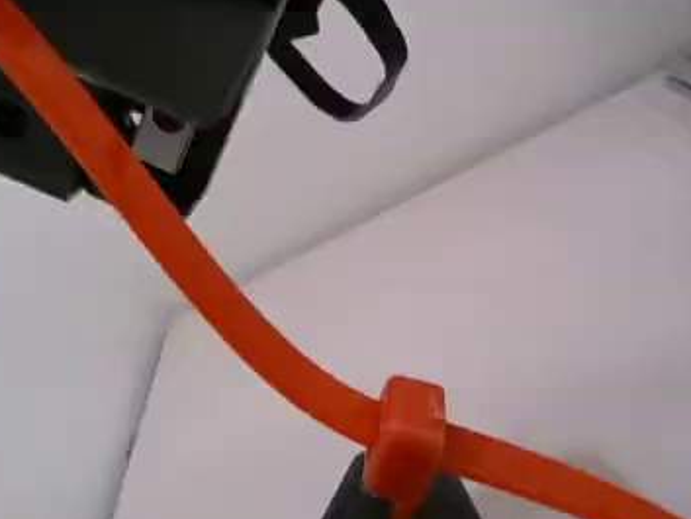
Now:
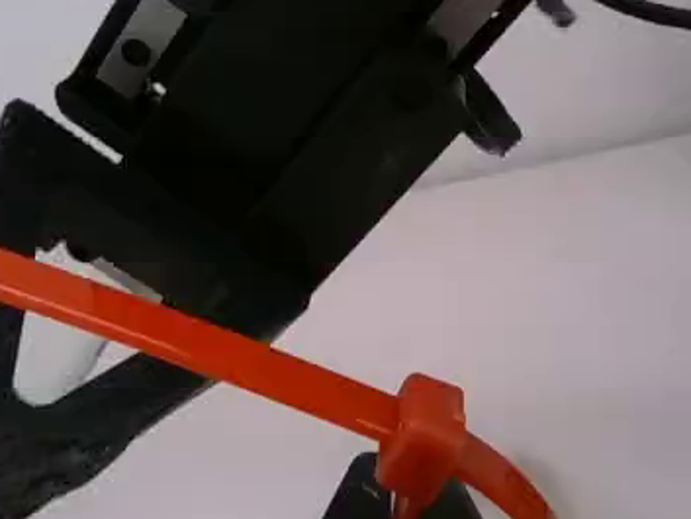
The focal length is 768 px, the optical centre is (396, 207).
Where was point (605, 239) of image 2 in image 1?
[592, 206]
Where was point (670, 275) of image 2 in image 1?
[665, 225]
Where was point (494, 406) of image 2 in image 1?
[530, 403]
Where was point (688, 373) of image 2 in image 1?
out of view
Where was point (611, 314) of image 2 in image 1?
[619, 280]
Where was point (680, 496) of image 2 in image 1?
out of view
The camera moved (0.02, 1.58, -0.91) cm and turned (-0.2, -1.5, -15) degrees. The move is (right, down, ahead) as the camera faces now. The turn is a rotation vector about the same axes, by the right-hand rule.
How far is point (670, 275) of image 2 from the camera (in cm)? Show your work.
In image 1: (665, 225)
Lens distortion: small
Without the rotation = (665, 225) rotated by (0.2, 1.5, 15) degrees = (674, 295)
Parallax in y = 295 − 275 = 20 px
Pixels from centre = 295 − 207 = 88 px
Depth = (focal length × move down − pixels from centre × move ahead) / parallax = (768 × 1.58 − 88 × (-0.91)) / 20 = (1213.44 − (-80.08)) / 20 = 1293.52 / 20 = 64.7 cm
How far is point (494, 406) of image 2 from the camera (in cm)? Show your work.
In image 1: (530, 403)
Lens distortion: small
Without the rotation = (530, 403) rotated by (0.2, 1.5, 15) degrees = (495, 432)
Parallax in y = 432 − 406 = 26 px
Pixels from centre = 432 − 207 = 225 px
Depth = (focal length × move down − pixels from centre × move ahead) / parallax = (768 × 1.58 − 225 × (-0.91)) / 26 = (1213.44 − (-204.75)) / 26 = 1418.19 / 26 = 54.5 cm
